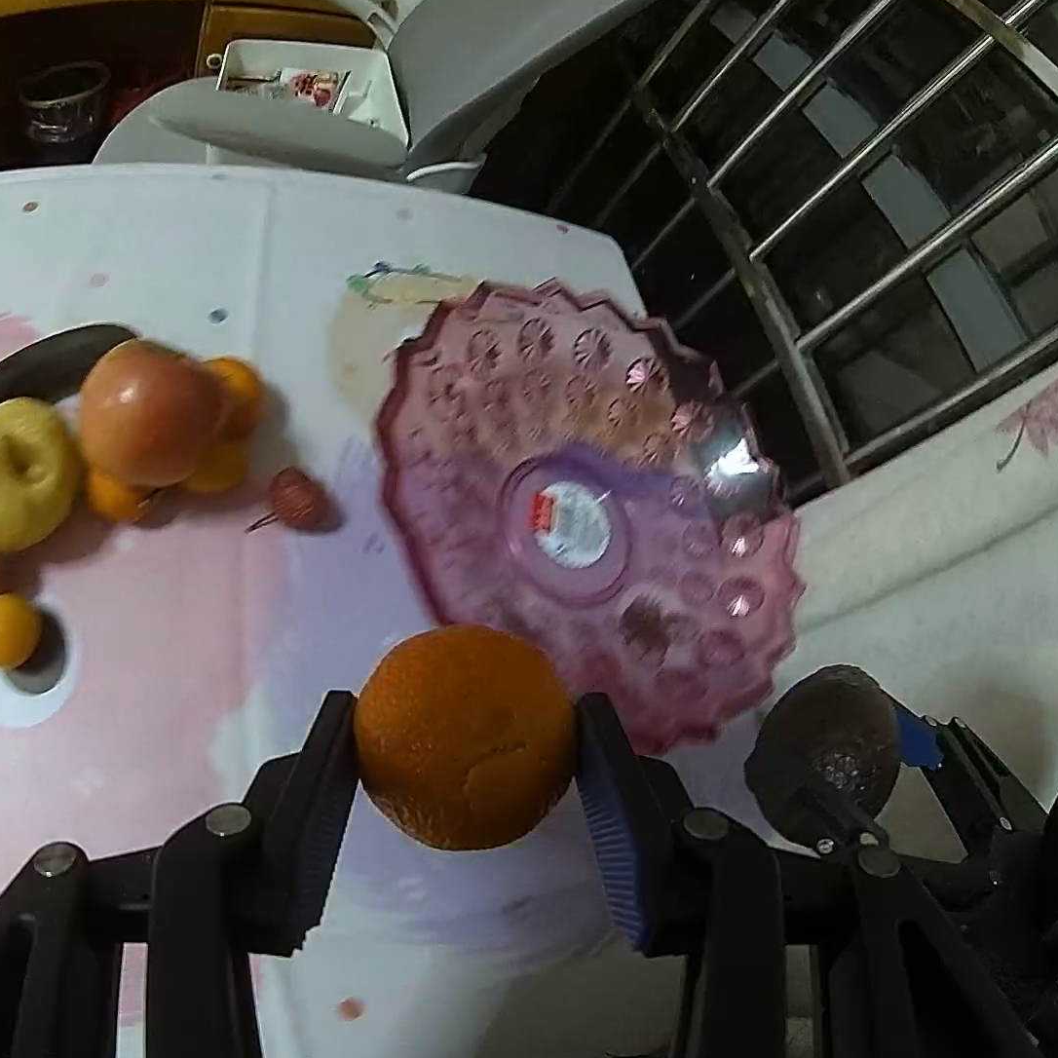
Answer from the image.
> Which direction in the image, down or up, should the pink plate @ 578,489 be moved toward the orange @ 464,717?
down
> Is the pink plate @ 578,489 a place that the orange @ 464,717 reaches by moving closer to the camera or farther from the camera?
farther
> Is the width of the orange @ 464,717 over 2 in?
no
